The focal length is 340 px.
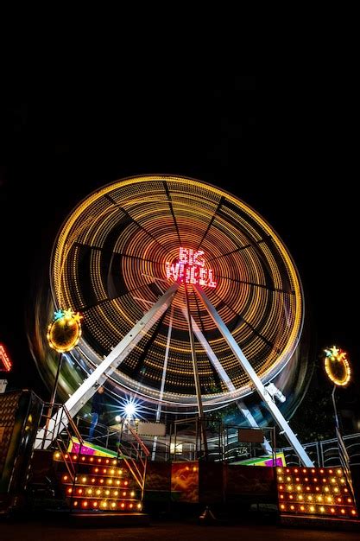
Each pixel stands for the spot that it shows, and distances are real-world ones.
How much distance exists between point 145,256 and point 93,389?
7866mm

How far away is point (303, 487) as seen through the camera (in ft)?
26.8

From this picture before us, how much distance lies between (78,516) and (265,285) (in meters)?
13.7

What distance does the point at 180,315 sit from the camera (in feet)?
66.5

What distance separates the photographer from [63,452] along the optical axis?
7266mm

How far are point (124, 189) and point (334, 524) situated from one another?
1396 centimetres

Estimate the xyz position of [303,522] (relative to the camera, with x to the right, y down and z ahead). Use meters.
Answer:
(2.51, 5.11, 6.98)

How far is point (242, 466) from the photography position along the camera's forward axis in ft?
26.7

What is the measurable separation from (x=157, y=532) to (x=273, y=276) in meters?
13.4

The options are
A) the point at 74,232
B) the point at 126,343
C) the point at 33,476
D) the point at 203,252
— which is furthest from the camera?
the point at 203,252

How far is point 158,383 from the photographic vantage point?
1853 cm

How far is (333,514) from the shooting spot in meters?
7.37

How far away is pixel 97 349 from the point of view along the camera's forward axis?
16.3 metres

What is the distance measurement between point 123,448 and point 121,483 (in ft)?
4.74

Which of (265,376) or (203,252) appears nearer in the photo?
(265,376)

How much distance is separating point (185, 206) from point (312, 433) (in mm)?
13218

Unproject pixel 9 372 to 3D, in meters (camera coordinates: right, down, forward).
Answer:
(-10.58, 6.33, 21.28)

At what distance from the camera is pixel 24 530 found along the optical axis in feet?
14.3

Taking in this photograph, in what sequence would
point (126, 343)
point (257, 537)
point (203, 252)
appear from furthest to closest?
point (203, 252) > point (126, 343) > point (257, 537)

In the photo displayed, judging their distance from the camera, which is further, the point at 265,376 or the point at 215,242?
the point at 215,242

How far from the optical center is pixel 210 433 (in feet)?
66.3

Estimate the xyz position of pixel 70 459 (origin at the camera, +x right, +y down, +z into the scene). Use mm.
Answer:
(-2217, 3814, 6949)

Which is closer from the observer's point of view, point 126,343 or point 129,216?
point 126,343
